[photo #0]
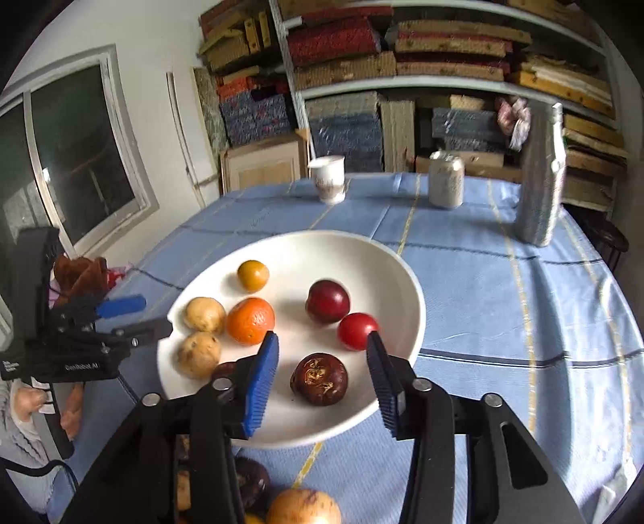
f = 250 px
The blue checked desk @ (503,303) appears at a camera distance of 20.9 cm.
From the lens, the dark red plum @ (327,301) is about 21.0 cm away.
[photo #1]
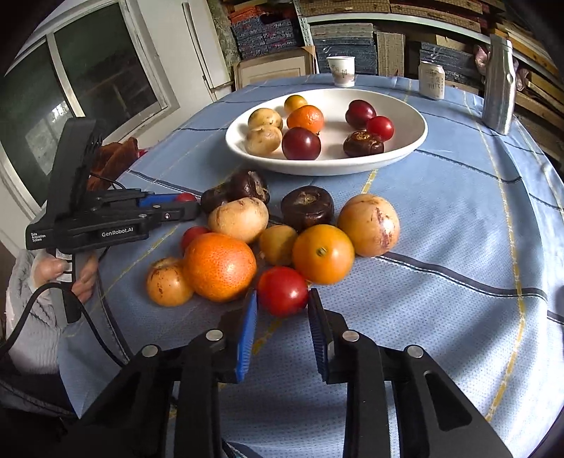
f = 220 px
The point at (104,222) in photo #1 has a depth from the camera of 11.7 cm.
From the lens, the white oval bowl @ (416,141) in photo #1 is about 16.2 cm away.
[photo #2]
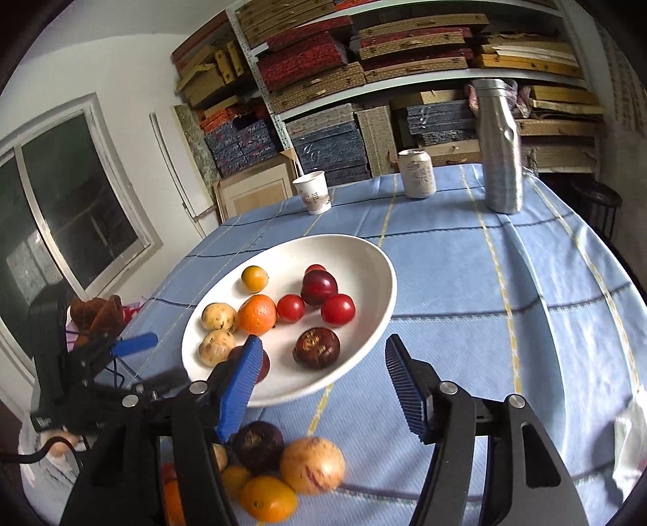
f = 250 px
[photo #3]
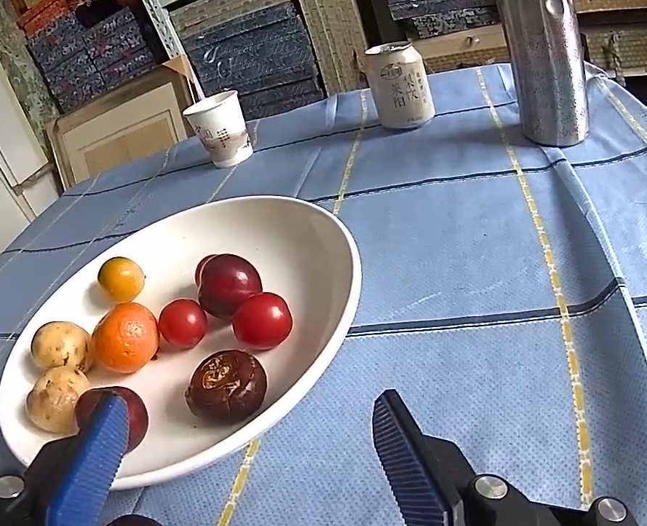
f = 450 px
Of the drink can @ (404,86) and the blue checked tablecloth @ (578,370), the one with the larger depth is the drink can.
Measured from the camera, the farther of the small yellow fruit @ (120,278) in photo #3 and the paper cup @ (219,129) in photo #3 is the paper cup.
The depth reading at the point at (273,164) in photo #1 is 18.1 cm.
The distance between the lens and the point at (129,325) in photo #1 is 13.3 cm.
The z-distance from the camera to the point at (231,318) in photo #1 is 9.0 cm.
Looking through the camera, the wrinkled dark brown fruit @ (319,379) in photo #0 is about 16.0 cm away.
